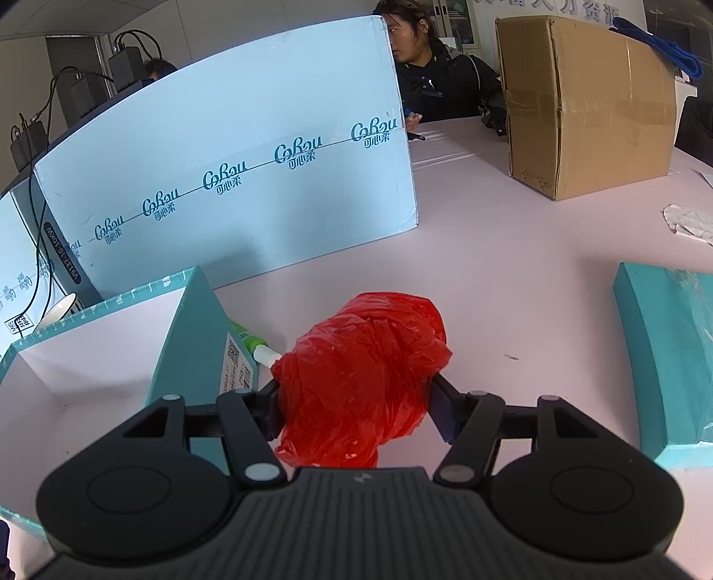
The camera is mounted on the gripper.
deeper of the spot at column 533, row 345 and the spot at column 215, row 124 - The spot at column 215, row 124.
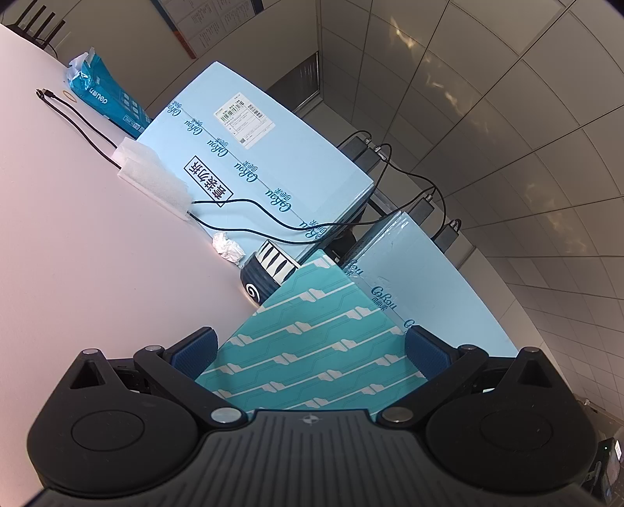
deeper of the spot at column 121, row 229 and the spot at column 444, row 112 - The spot at column 444, row 112.
